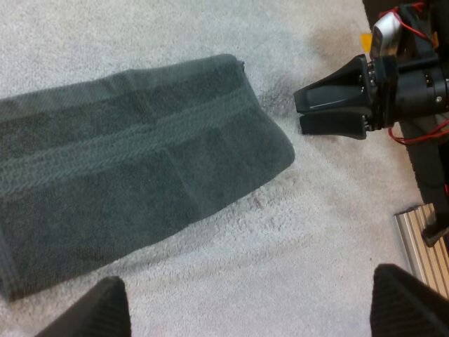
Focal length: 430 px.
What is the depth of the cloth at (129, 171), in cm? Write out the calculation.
Real size ≈ 13.6 cm
Edges: (95, 81), (156, 241)
Apparent size = √((156 - 95)² + (241 - 81)²) = 171 px
Depth = focal length · real size / apparent size = 430 · 13.6 / 171 = 34.2 cm
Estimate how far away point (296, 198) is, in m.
0.461
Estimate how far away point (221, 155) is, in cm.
39.7
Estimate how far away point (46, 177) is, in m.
0.301
